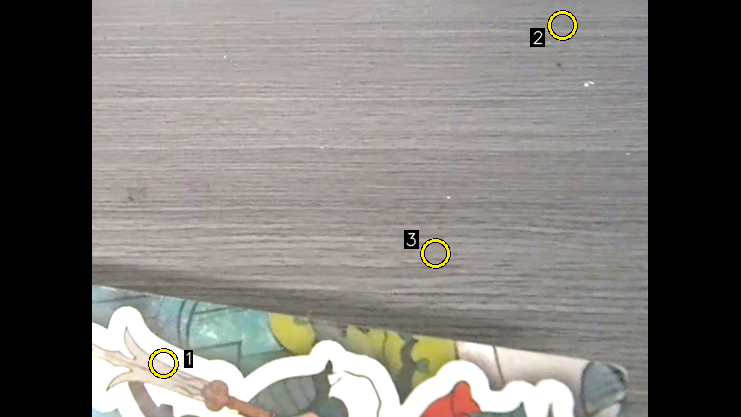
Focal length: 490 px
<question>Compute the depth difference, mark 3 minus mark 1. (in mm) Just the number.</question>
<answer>74</answer>
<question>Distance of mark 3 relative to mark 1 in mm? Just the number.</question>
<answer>109</answer>
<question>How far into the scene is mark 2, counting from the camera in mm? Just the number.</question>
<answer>306</answer>
